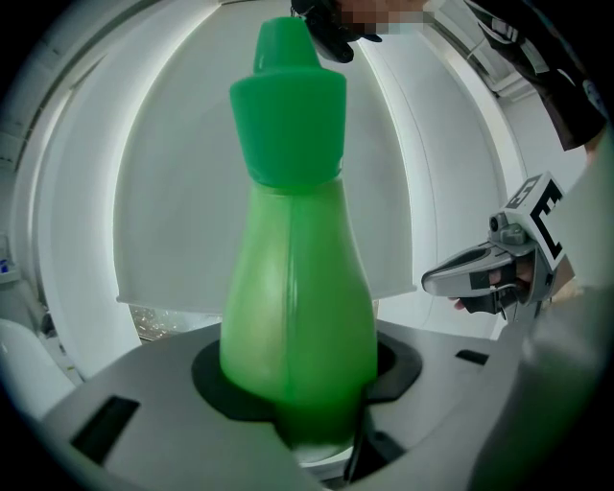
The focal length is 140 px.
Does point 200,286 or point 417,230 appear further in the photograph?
point 417,230

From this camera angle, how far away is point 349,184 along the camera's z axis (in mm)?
291

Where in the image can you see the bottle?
[297,297]

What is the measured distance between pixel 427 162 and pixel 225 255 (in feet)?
1.591

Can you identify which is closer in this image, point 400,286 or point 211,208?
point 211,208

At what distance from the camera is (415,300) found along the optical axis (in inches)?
13.07

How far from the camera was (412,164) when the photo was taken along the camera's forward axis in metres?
0.294

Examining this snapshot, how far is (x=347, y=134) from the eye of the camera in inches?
11.62

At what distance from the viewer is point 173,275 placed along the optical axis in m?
0.228

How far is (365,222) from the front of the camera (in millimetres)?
295

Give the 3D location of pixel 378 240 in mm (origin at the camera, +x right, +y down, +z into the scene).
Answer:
(157, -12, 300)

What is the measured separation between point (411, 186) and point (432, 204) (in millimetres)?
74

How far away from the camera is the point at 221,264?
246 mm

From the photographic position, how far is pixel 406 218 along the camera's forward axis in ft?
1.039

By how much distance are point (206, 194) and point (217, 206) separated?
37 mm

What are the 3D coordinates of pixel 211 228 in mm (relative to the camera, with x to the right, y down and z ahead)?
(-181, -32, 244)

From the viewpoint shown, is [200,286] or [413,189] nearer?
[200,286]

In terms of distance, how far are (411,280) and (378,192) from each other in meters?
0.233
